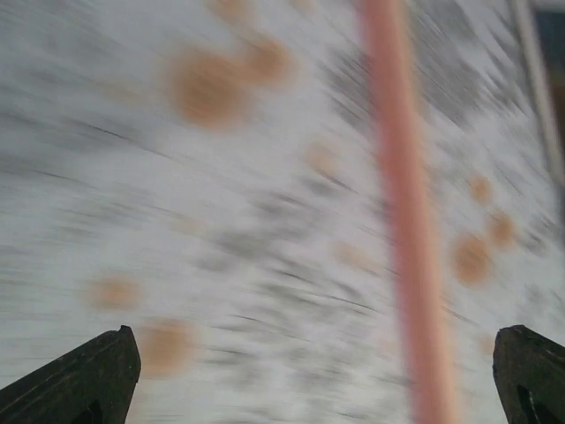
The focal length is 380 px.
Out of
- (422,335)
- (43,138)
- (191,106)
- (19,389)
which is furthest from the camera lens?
(422,335)

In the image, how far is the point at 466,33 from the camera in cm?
29.2

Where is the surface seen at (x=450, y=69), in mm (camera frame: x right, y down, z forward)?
(129, -109, 283)

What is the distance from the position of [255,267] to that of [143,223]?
0.07 meters

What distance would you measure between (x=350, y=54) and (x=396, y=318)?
18.0 cm

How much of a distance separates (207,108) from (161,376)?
0.480 feet

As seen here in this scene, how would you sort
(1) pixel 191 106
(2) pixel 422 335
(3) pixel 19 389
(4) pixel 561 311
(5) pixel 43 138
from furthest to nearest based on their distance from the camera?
(4) pixel 561 311 → (2) pixel 422 335 → (1) pixel 191 106 → (5) pixel 43 138 → (3) pixel 19 389

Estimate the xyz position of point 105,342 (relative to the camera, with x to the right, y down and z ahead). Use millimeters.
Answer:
(-38, 28, 85)

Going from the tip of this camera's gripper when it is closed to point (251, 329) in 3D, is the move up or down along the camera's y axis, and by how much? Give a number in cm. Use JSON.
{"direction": "down", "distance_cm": 3.2}

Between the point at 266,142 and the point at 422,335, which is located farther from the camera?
the point at 422,335

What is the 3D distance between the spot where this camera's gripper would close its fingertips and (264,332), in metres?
0.13

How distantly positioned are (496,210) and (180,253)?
9.39 inches

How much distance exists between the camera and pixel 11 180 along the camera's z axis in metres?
0.19

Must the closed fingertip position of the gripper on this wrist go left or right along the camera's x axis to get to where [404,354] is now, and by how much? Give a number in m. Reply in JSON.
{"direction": "right", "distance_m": 0.075}

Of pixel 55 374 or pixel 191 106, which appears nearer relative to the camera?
pixel 55 374

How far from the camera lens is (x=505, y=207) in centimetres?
29.3

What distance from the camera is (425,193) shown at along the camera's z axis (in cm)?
26.7

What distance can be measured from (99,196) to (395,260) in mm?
182

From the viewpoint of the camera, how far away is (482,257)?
0.28 meters

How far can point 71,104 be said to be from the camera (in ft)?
0.64

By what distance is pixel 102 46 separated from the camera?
203 mm

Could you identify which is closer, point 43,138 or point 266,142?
point 43,138

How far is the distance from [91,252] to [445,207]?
228 millimetres

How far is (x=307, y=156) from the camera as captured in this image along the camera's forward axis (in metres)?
0.24

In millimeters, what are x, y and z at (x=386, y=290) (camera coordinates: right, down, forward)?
(69, 52, 251)

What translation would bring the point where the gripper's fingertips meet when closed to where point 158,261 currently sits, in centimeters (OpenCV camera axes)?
(-7.3, -0.8, 11.0)

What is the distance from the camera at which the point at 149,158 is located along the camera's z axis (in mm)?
206
